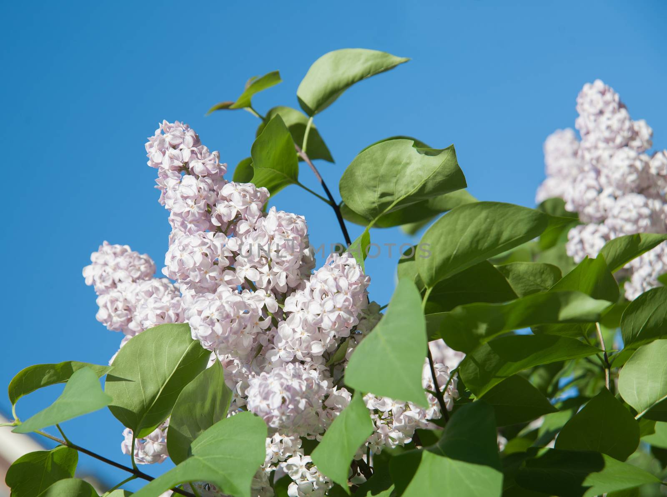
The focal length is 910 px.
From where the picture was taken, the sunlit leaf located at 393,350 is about 38.5cm away.
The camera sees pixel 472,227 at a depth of 45.0cm.
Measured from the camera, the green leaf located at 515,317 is 42.3cm away.
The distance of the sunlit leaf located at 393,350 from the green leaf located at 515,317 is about 7.2cm.
